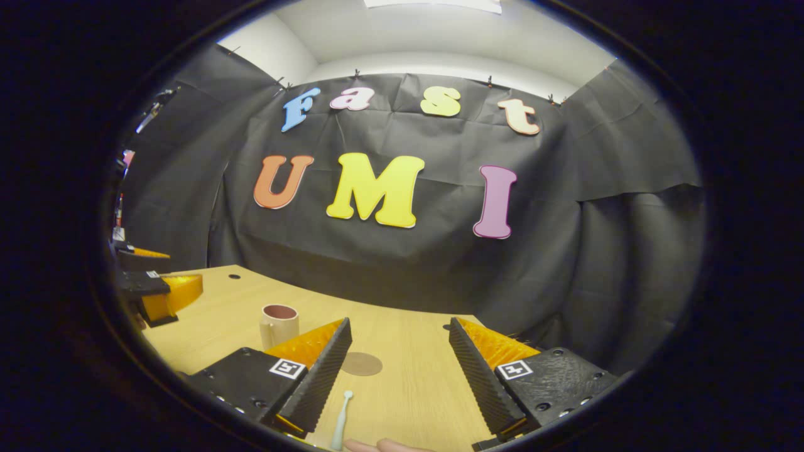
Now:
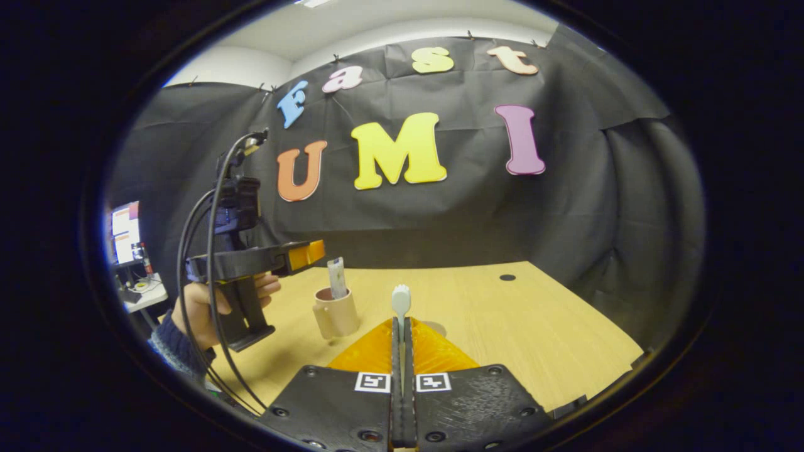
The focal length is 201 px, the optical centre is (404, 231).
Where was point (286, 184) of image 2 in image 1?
[263, 189]
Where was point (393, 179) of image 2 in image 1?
[364, 215]
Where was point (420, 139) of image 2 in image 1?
[400, 183]
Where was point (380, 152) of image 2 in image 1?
[359, 185]
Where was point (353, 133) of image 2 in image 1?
[340, 158]
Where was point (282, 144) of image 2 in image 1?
[273, 146]
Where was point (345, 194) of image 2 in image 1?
[315, 216]
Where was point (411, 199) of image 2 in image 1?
[375, 239]
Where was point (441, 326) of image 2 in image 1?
[378, 359]
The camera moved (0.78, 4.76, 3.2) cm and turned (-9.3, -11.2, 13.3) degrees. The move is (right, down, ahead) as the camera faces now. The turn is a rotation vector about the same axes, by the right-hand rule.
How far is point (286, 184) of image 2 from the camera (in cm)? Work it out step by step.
In image 1: (263, 189)
Lens distortion: too large to triangulate
Depth ≈ 85.9 cm
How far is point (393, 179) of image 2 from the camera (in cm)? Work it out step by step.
In image 1: (364, 215)
Lens distortion: too large to triangulate
Depth ≈ 73.0 cm
